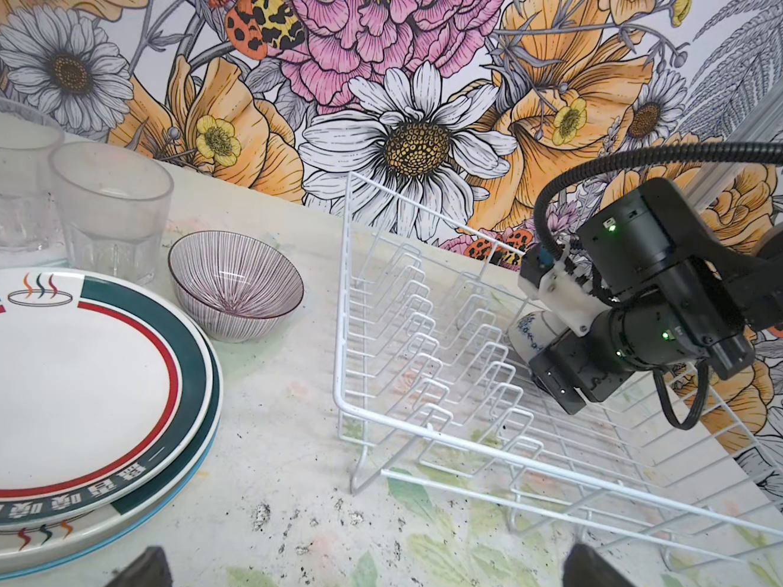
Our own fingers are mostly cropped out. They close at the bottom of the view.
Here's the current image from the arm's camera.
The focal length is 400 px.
- Can you tell me the distance from the gripper's fingers to the top plate seen at (13, 392)?
- 254 mm
- Figure out the distance from the fingertips to the purple-striped bowl seen at (239, 286).
- 339 mm
